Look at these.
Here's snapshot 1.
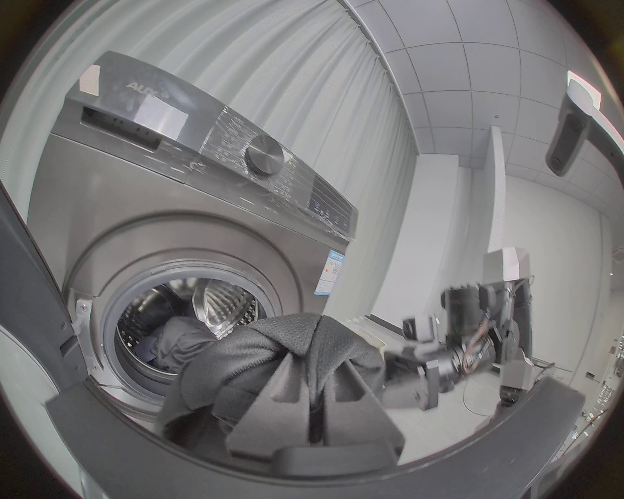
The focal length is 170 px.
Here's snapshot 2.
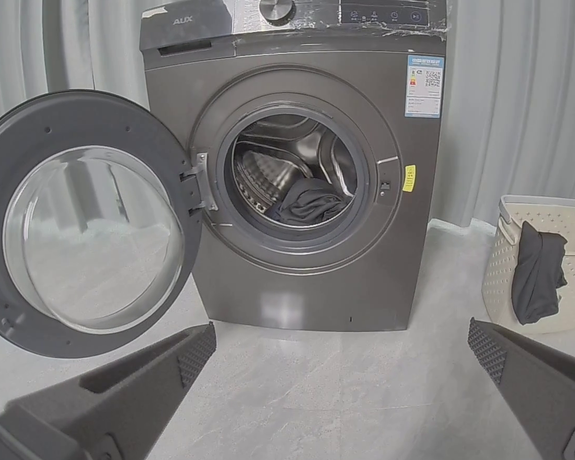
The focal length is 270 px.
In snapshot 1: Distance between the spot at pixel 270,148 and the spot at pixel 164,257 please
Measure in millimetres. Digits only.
211
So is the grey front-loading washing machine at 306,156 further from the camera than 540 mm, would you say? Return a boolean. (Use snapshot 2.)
True
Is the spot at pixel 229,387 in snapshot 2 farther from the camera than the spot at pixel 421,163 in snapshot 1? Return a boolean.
False
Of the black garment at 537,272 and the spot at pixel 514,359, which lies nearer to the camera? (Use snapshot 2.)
spot at pixel 514,359
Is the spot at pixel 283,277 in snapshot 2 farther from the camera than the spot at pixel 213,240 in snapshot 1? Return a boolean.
True
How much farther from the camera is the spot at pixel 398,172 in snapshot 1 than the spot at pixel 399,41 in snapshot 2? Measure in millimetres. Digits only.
1522
